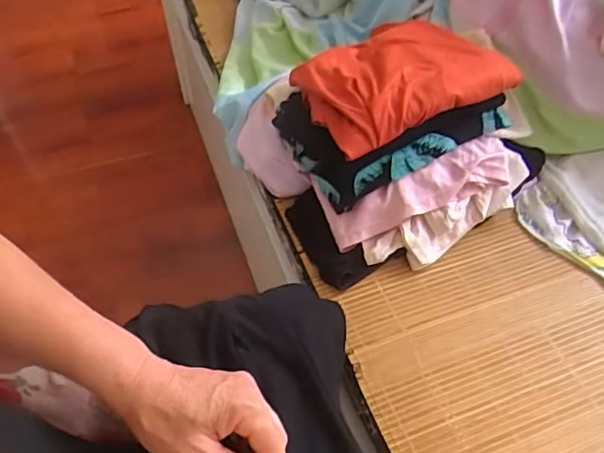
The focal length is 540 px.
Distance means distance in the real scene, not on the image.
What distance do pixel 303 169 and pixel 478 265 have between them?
0.246 meters

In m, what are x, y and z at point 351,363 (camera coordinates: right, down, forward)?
(0.052, 0.146, 0.580)

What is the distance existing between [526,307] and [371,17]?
1.598 feet

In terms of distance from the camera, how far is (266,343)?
1.593ft

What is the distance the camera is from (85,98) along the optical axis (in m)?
1.481

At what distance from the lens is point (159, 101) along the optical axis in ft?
4.646

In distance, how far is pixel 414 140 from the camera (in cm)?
66.0

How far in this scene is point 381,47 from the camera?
68.4 centimetres

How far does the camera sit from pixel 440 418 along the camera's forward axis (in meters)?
0.548

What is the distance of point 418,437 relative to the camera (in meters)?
0.537

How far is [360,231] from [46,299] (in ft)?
1.239

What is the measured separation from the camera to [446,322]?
0.611m

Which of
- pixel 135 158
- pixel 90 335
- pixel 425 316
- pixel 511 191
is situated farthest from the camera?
pixel 135 158

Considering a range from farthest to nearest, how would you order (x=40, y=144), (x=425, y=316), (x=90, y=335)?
(x=40, y=144)
(x=425, y=316)
(x=90, y=335)

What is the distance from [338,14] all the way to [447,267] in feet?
1.583

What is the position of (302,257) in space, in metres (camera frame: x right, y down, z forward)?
(0.000, 0.038, 0.668)

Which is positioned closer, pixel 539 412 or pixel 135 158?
pixel 539 412

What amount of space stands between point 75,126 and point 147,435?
4.124ft

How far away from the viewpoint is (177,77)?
4.709 feet

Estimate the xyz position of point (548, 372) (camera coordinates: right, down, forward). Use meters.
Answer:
(0.264, 0.156, 0.582)

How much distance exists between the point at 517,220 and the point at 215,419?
501mm

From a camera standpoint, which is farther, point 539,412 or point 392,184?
point 392,184
